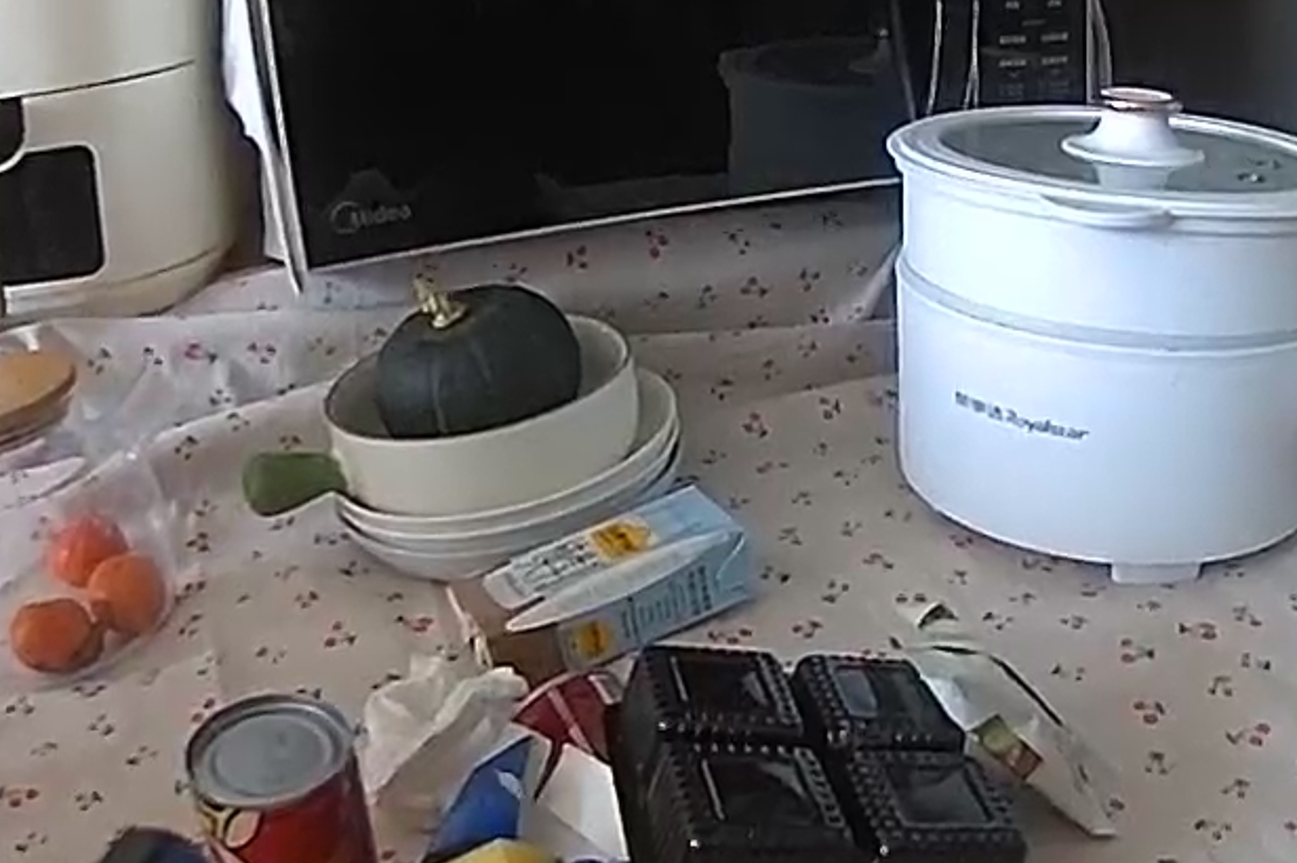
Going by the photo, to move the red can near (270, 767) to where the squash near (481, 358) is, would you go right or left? right
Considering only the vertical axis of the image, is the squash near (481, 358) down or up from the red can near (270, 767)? up
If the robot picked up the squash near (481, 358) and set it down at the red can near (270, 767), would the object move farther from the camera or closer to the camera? closer
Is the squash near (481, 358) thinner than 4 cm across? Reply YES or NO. NO
